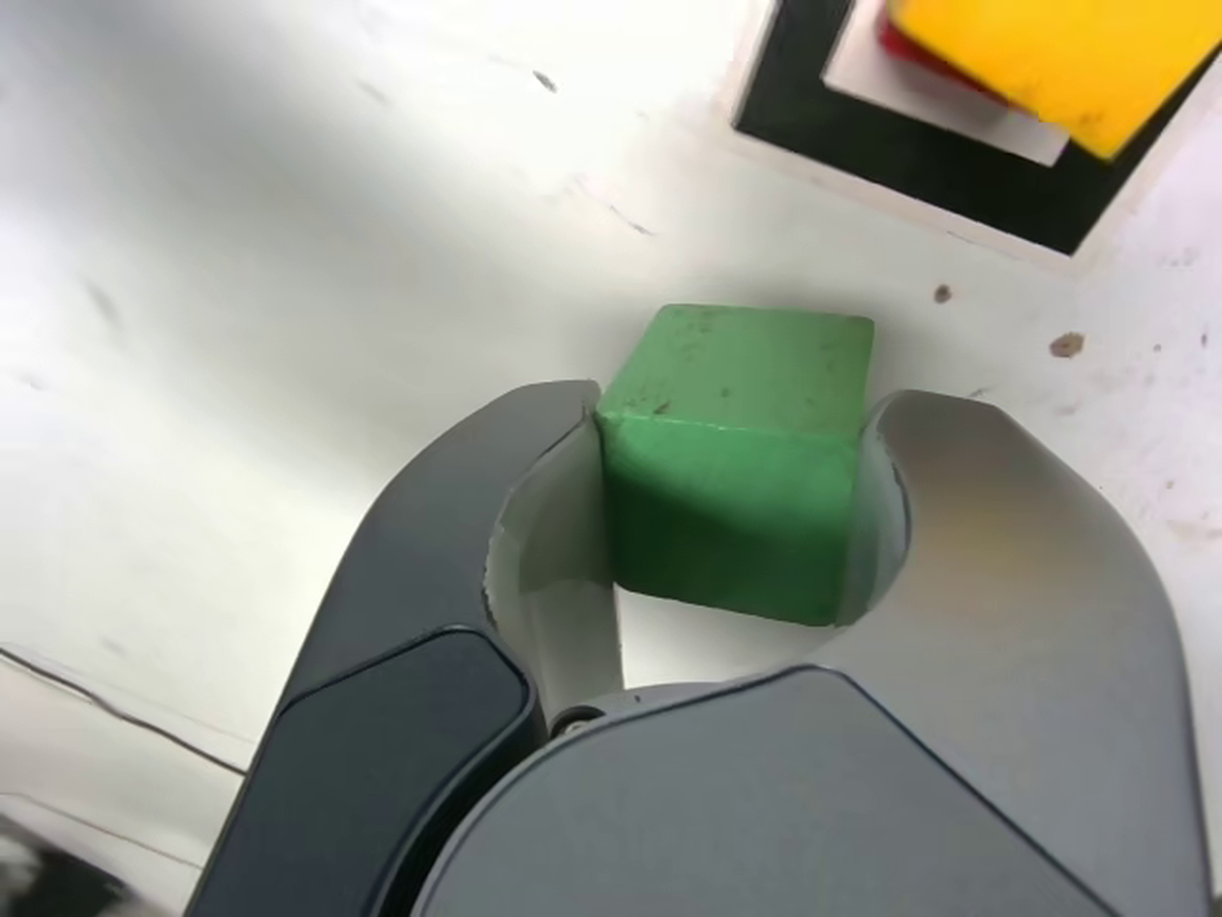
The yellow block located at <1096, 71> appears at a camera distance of 109 mm.
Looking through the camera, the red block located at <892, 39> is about 180 mm away.
